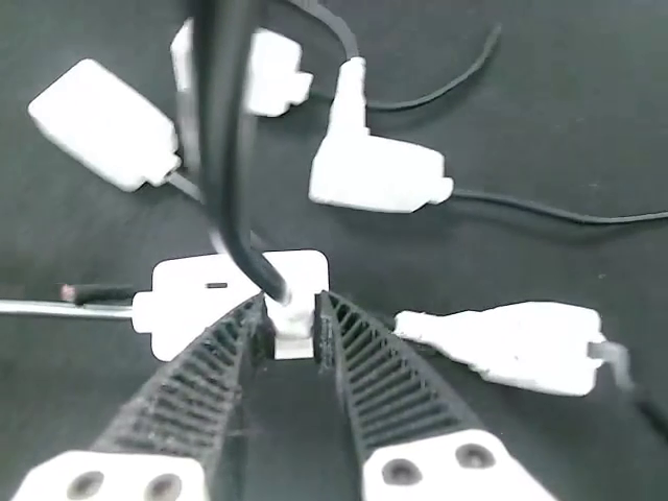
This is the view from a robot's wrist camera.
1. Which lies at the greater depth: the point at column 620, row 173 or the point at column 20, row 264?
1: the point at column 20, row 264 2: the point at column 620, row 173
2
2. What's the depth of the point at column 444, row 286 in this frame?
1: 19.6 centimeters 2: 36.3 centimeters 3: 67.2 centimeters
1
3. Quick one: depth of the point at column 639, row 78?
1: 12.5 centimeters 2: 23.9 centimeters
2
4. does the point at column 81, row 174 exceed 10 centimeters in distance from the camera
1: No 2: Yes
2
